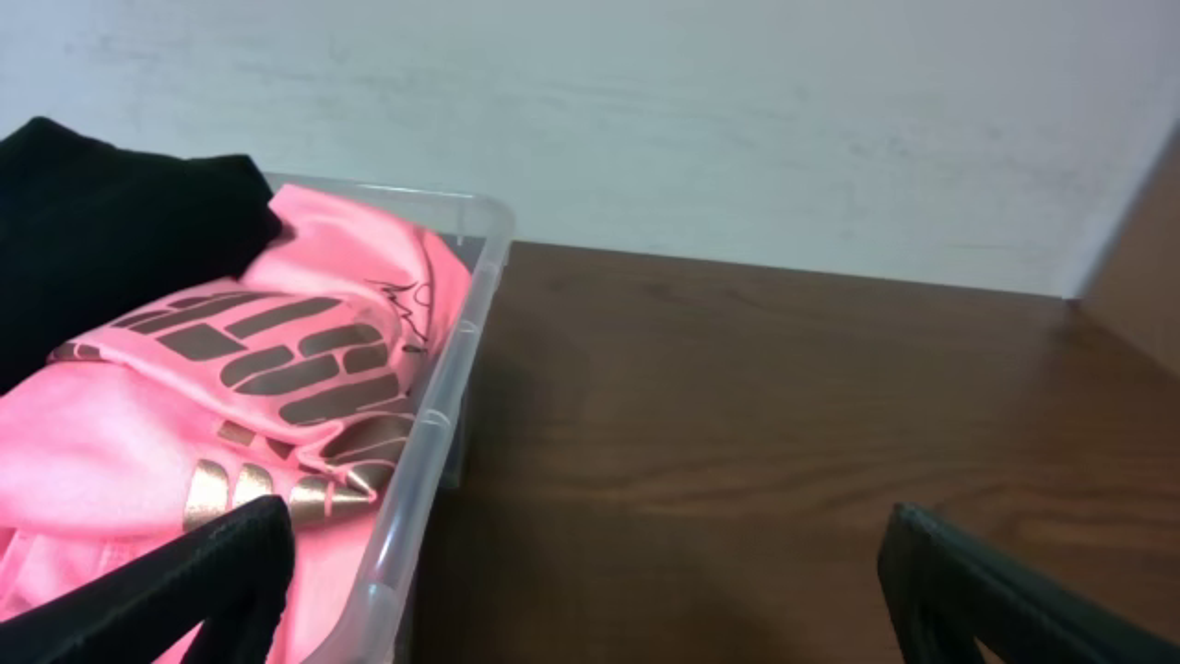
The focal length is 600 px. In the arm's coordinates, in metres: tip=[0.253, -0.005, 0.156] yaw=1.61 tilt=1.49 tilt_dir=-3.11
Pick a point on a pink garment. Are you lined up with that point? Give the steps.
Pink garment: pixel (231, 403)
Spot straight below the gripper: below the picture
Offset right in the picture ≈ -0.094 m
Offset up in the picture ≈ 0.064 m
Picture right, in the arm's axes = (cos(yaw), sin(yaw)) = (cos(1.61), sin(1.61)) = (-0.039, 0.999)
Picture up, in the arm's axes = (-sin(yaw), cos(yaw)) = (-0.999, -0.039)
Move = offset right · picture right + offset up · picture up = -0.094 · (-0.039, 0.999) + 0.064 · (-0.999, -0.039) = (-0.060, -0.096) m
Target = tip + move = (0.253, -0.005) + (-0.060, -0.096) = (0.193, -0.101) m
Length of the move = √((-0.060)² + (-0.096)²) = 0.113 m
Lined up (within 0.02 m)? 0.113 ≥ 0.02, so no
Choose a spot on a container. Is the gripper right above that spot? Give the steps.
Container: pixel (469, 220)
Spot straight below the gripper: below the picture
Offset right in the picture ≈ -0.062 m
Offset up in the picture ≈ 0.252 m
Picture right, in the arm's axes = (cos(yaw), sin(yaw)) = (cos(1.61), sin(1.61)) = (-0.039, 0.999)
Picture up, in the arm's axes = (-sin(yaw), cos(yaw)) = (-0.999, -0.039)
Move = offset right · picture right + offset up · picture up = -0.062 · (-0.039, 0.999) + 0.252 · (-0.999, -0.039) = (-0.249, -0.072) m
Target = tip + move = (0.253, -0.005) + (-0.249, -0.072) = (0.004, -0.077) m
Length of the move = √((-0.249)² + (-0.072)²) = 0.259 m
Lined up (within 0.02 m)? 0.259 ≥ 0.02, so no
